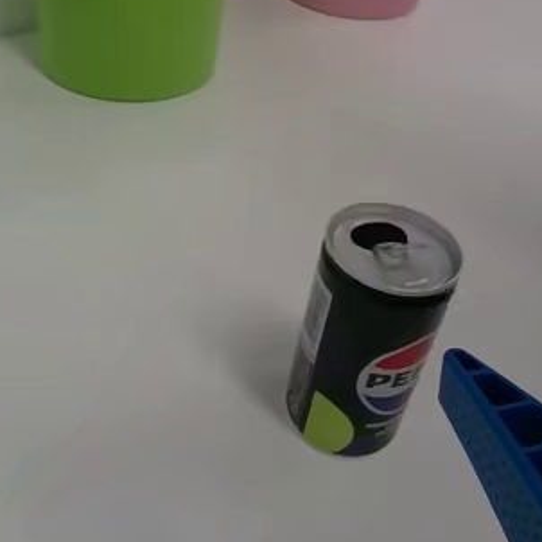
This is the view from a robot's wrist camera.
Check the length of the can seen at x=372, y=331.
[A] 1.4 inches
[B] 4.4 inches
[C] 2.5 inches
B
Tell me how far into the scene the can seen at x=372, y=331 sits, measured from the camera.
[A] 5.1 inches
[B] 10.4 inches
B
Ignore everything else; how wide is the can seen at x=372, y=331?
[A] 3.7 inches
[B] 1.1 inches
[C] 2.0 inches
C
